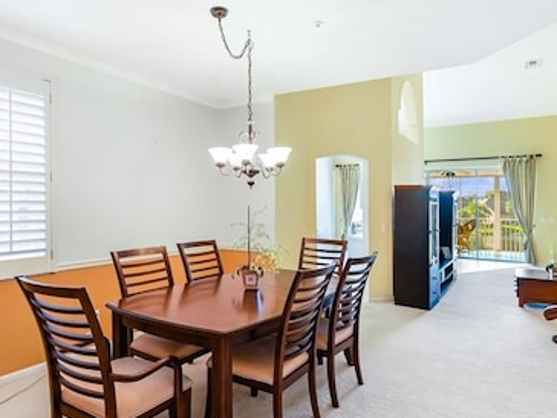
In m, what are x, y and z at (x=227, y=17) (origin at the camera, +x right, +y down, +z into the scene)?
(-0.40, -1.45, 3.10)

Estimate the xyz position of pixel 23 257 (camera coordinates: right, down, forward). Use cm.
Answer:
(-212, 40, 334)

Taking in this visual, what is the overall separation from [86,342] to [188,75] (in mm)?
3387

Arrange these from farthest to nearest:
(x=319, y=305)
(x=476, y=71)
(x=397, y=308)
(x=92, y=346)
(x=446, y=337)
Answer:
(x=476, y=71) > (x=397, y=308) > (x=446, y=337) > (x=319, y=305) > (x=92, y=346)

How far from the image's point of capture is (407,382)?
3.32 metres

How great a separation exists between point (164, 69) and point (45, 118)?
4.33ft

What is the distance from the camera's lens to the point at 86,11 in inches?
116

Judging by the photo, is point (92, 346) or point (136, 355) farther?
point (136, 355)

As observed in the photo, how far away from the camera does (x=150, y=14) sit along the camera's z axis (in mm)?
3028

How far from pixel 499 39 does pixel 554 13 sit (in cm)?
51

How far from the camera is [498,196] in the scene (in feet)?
30.8

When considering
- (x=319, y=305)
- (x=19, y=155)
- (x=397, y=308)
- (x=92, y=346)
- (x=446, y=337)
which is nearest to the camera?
(x=92, y=346)

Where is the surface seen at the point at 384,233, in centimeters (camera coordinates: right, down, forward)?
(138, 32, 557)

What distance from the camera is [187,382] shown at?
226 cm

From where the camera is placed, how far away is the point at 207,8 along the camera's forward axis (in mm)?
2956

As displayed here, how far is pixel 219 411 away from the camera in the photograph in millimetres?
2149

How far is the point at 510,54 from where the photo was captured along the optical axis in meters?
5.86

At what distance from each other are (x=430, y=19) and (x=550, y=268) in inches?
159

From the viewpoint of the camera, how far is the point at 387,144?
17.6 ft

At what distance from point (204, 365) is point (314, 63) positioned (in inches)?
122

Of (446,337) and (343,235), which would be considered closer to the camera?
(446,337)

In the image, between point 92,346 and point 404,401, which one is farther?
point 404,401

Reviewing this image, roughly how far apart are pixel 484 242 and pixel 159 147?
7881mm
